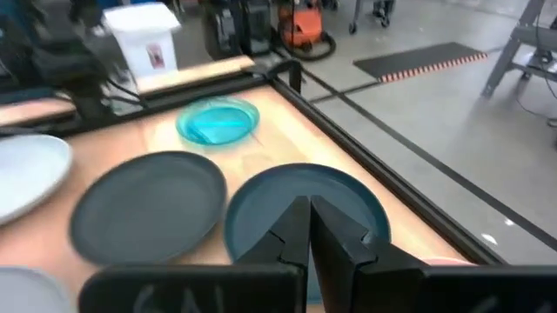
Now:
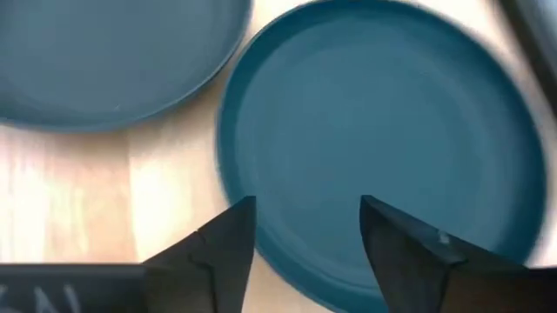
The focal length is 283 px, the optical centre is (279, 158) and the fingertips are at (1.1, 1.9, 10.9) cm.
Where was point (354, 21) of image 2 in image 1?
[286, 172]
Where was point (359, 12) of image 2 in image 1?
[288, 168]
